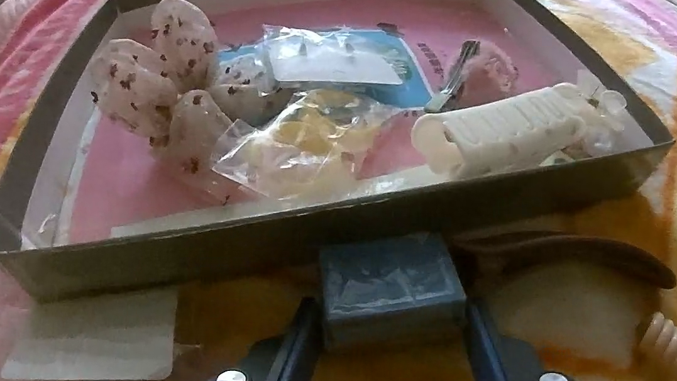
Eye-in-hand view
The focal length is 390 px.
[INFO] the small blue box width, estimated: 4cm
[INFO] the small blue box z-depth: 11cm
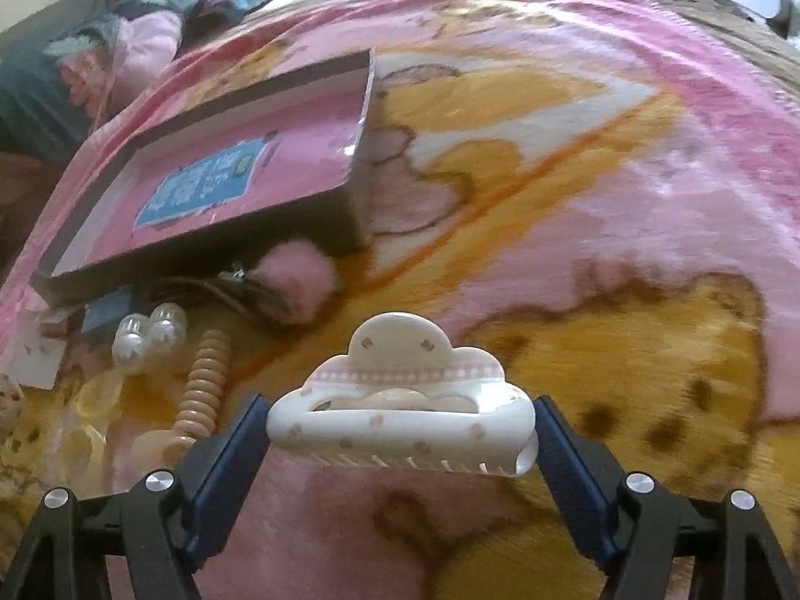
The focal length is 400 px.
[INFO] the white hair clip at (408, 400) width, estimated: 4cm
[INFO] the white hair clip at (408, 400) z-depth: 10cm
